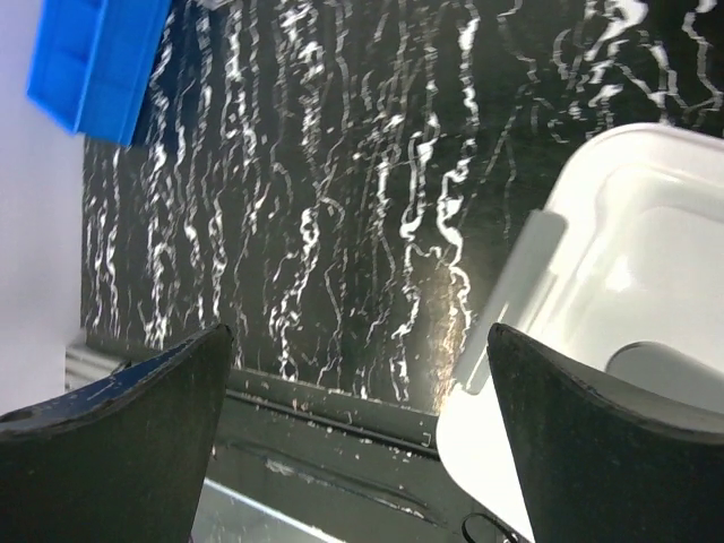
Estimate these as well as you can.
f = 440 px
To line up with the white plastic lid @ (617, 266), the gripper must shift right.
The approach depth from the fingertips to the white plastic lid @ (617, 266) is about 5.1 centimeters.
